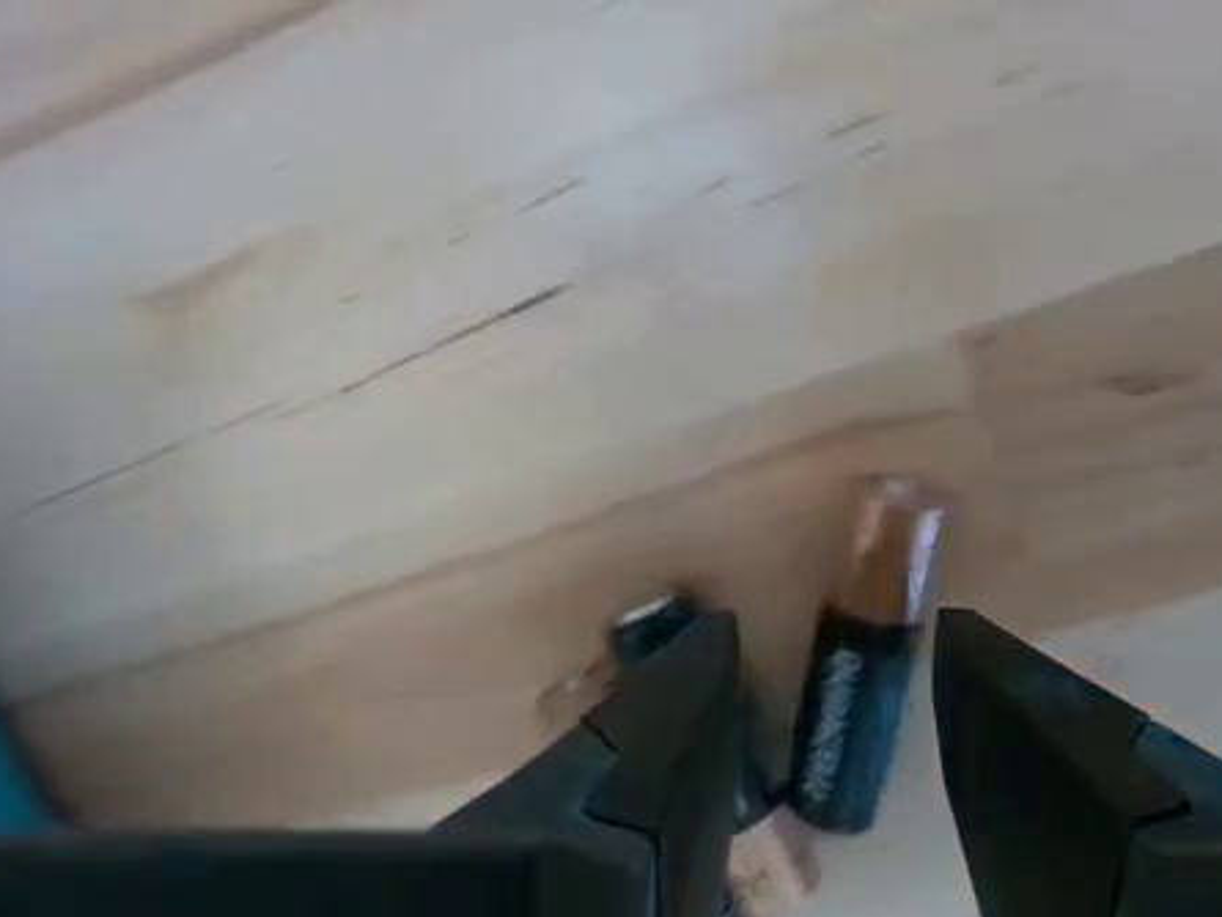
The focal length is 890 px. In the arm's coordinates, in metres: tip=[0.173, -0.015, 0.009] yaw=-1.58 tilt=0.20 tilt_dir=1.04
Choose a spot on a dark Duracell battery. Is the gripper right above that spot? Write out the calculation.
Dark Duracell battery: pixel (871, 619)
Where the gripper would land: (837, 630)
Offset right in the picture ≈ 0.004 m
Offset up in the picture ≈ 0.002 m
Picture right, in the arm's axes = (cos(yaw), sin(yaw)) = (cos(-1.58), sin(-1.58)) = (-0.009, -1.000)
Picture up, in the arm's axes = (-sin(yaw), cos(yaw)) = (1.000, -0.009)
Move = offset right * picture right + offset up * picture up = 0.004 * (-0.009, -1.000) + 0.002 * (1.000, -0.009) = (0.002, -0.004) m
New position = tip + move = (0.173, -0.015) + (0.002, -0.004) = (0.175, -0.019) m
Distance to move = sqrt(0.002^2 + (-0.004)^2) = 0.004 m
Lined up (within 0.02 m)? 0.004 < 0.02, so yes
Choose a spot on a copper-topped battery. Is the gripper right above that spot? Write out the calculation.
Copper-topped battery: pixel (902, 509)
Where the gripper would land: (837, 630)
Offset right in the picture ≈ 0.008 m
Offset up in the picture ≈ 0.016 m
Picture right, in the arm's axes = (cos(yaw), sin(yaw)) = (cos(-1.58), sin(-1.58)) = (-0.009, -1.000)
Picture up, in the arm's axes = (-sin(yaw), cos(yaw)) = (1.000, -0.009)
Move = offset right * picture right + offset up * picture up = 0.008 * (-0.009, -1.000) + 0.016 * (1.000, -0.009) = (0.016, -0.008) m
New position = tip + move = (0.173, -0.015) + (0.016, -0.008) = (0.189, -0.023) m
Distance to move = sqrt(0.016^2 + (-0.008)^2) = 0.018 m
Lined up (within 0.02 m)? 0.018 < 0.02, so yes
